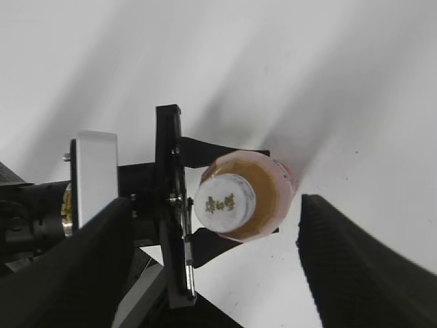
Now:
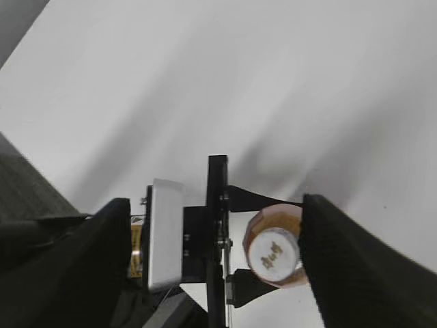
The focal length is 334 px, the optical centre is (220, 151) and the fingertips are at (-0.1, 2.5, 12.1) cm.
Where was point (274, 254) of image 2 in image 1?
[224, 201]
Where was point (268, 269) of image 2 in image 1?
[216, 217]
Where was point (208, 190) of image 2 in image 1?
[157, 145]
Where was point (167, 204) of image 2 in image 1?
[96, 157]
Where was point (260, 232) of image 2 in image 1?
[209, 179]
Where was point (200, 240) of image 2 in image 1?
[149, 199]
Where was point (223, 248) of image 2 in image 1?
[180, 207]
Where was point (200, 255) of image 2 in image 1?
[151, 216]
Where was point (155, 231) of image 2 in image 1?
[82, 184]
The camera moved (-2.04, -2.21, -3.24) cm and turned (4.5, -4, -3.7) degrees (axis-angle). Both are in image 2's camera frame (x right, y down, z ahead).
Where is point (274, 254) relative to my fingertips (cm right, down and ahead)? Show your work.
In image 1: (224, 201)
Lens distortion: small
With the camera's turn undone = (224, 201) rotated by (-4.5, 4, 3.7) degrees = (243, 229)
Shift in x = 243 - 274 = -31 px
Pixels from centre = 243 - 220 = 23 px
Depth = (focal length * move right - pixels from centre * move ahead) / shift = (334 * (-2.04) - 23 * (-3.24)) / (-31) = (-681.36 - (-74.52)) / (-31) = -606.84 / (-31) = 19.6 cm
Right of the camera = (x - centre x) * depth / focal length = (274 - 220) * 19.6 / 334 = 3.2 cm
Down from the camera = (y - centre y) * depth / focal length = (254 - 151) * 19.6 / 334 = 6.0 cm
From the fingertips = (right, down, depth) - fingertips = (3.2, 6.0, 19.6) - (-0.1, 2.5, 12.1) = (3.3, 3.5, 7.5) cm
Between the fingers? no
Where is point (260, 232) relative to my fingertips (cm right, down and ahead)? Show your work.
In image 1: (209, 179)
Lens distortion: small
With the camera's turn undone = (209, 179) rotated by (-4.5, 4, 3.7) degrees = (230, 206)
Shift in x = 230 - 260 = -30 px
Pixels from centre = 230 - 220 = 10 px
Depth = (focal length * move right - pixels from centre * move ahead) / shift = (334 * (-2.04) - 10 * (-3.24)) / (-30) = (-681.36 - (-32.4)) / (-30) = -648.96 / (-30) = 21.6 cm
Right of the camera = (x - centre x) * depth / focal length = (260 - 220) * 21.6 / 334 = 2.6 cm
Down from the camera = (y - centre y) * depth / focal length = (232 - 151) * 21.6 / 334 = 5.2 cm
From the fingertips = (right, down, depth) - fingertips = (2.6, 5.2, 21.6) - (-0.1, 2.5, 12.1) = (2.7, 2.7, 9.5) cm
Between the fingers? no
